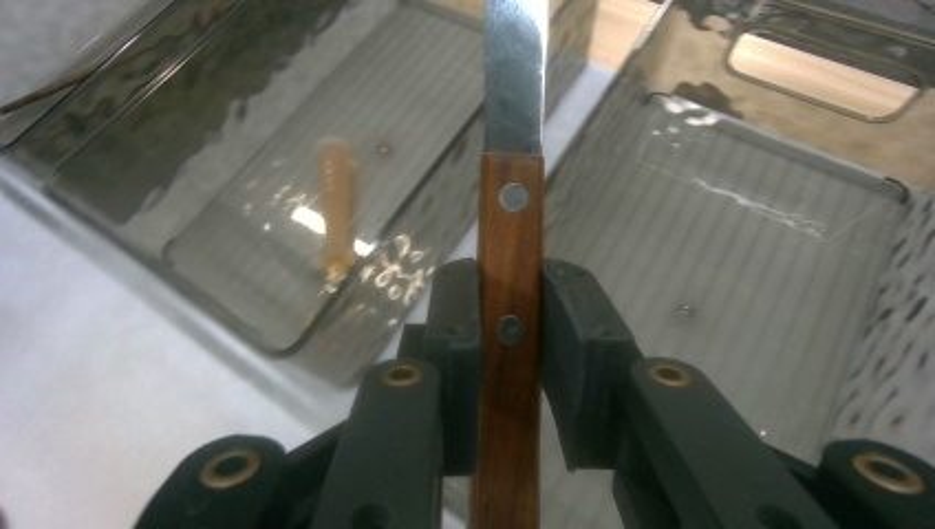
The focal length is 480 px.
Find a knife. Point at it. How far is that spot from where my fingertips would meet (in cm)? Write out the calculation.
Where the fingertips would meet: pixel (504, 292), depth ≈ 11.2 cm
Knife: pixel (510, 221), depth ≈ 8.5 cm
Forward = object depth - fingertip depth = 8.5 - 11.2 = -2.7 cm
Right of the fingertips ≈ -0.1 cm
Down from the fingertips ≈ -1.4 cm
Distance = √(forward² + right² + down²) = √((-2.7)² + (-0.1)² + (-1.4)²) = 3.0 cm
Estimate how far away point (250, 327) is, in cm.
25.7
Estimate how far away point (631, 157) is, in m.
0.280
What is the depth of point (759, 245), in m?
0.252
